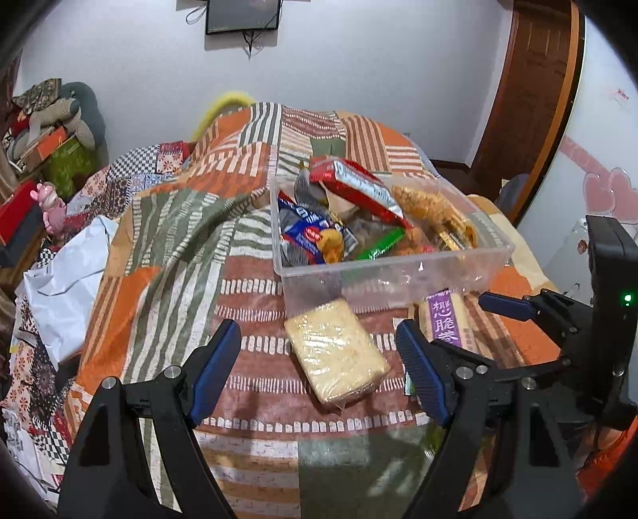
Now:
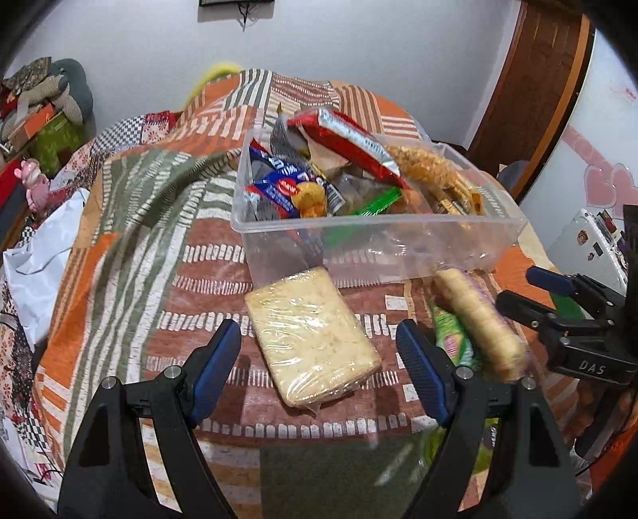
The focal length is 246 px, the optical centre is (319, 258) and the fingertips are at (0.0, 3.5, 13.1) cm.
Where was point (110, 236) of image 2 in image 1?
[148, 269]
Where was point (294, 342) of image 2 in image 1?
[324, 356]
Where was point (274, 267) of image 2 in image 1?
[303, 298]
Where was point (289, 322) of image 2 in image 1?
[320, 341]
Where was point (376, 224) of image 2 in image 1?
[384, 265]
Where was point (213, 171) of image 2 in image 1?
[239, 211]
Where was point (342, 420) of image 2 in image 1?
[361, 417]
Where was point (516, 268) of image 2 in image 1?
[509, 287]
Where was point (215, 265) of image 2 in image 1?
[251, 297]
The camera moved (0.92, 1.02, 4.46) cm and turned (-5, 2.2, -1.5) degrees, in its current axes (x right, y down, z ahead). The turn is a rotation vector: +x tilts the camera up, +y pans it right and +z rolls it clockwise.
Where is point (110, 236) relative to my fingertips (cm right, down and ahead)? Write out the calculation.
Match in image 1: (148, 269)
Lens distortion: too large to triangulate
Depth ≈ 18.5 cm
Right of the camera ≈ -21.8 cm
Down from the camera ≈ -2.2 cm
Offset = (right, down, depth) − fingertips = (-21.8, -2.2, 18.5) − (0.0, 3.5, 13.1) = (-21.8, -5.7, 5.4) cm
Between the fingers? no
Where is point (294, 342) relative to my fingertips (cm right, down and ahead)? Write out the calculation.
Match in image 1: (324, 356)
Lens distortion: too large to triangulate
Depth ≈ 12.4 cm
Right of the camera ≈ -1.4 cm
Down from the camera ≈ 4.5 cm
Offset = (right, down, depth) − fingertips = (-1.4, 4.5, 12.4) − (0.0, 3.5, 13.1) = (-1.4, 1.0, -0.7) cm
Between the fingers? yes
